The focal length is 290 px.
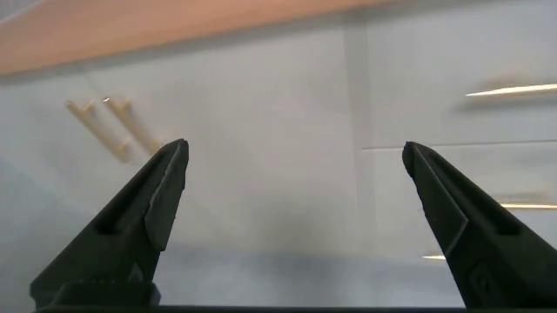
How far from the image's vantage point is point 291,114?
1.357ft

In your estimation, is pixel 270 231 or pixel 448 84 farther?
pixel 270 231

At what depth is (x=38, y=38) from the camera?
487 mm

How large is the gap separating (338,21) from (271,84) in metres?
0.118

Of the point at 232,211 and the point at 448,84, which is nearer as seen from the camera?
the point at 448,84

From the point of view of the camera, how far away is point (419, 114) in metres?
0.374

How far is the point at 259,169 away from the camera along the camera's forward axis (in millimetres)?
530

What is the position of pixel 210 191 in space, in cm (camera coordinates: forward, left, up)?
(62.8, 14.8, -8.1)

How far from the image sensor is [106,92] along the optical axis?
0.447m

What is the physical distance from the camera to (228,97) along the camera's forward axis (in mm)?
411

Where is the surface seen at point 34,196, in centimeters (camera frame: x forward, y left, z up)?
(75.4, 64.8, -11.0)

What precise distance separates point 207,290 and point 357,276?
478 mm

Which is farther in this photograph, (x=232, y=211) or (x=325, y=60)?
(x=232, y=211)

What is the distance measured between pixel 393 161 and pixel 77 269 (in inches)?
17.60

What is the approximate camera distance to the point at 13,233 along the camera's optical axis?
2.349ft

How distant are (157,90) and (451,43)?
38.3 centimetres

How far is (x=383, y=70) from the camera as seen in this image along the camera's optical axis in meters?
0.336

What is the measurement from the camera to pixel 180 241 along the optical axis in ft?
2.938

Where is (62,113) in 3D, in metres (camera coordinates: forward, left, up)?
(0.510, 0.388, 0.075)

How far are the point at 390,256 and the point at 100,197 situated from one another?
30.12 inches

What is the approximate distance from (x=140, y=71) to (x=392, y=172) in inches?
16.39
